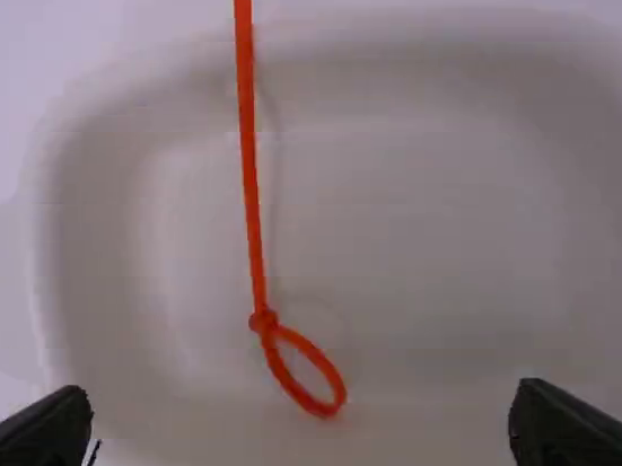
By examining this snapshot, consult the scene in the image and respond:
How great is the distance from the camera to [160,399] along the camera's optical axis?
17.4 cm

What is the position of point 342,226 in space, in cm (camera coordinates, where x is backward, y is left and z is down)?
(-16.5, -1.2, -0.2)

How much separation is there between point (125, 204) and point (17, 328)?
0.278ft

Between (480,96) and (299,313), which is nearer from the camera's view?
(480,96)

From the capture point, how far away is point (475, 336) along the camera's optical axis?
15.8 centimetres

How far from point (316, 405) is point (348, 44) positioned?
128 millimetres

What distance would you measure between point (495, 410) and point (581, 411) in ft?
0.287

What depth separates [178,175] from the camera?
17.4 centimetres

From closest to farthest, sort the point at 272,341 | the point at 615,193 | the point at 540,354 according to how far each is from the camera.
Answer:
the point at 615,193 → the point at 540,354 → the point at 272,341

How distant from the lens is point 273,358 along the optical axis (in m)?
0.172

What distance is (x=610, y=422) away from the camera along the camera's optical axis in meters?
0.072

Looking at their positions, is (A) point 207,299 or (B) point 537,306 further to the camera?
(A) point 207,299

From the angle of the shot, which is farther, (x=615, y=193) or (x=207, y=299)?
(x=207, y=299)

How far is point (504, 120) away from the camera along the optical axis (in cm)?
14.6

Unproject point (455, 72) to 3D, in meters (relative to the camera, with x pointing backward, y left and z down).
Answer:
(-0.136, -0.044, -0.049)

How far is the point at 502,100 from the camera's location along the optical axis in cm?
14.2

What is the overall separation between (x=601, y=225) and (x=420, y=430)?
3.64 inches

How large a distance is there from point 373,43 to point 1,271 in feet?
0.600

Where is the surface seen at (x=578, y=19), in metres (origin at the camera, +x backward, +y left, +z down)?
(-0.149, -0.088, -0.070)

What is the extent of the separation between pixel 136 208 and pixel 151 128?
32mm

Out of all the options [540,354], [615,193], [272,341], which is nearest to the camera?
[615,193]

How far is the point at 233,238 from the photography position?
0.172m

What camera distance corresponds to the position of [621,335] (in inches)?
5.21
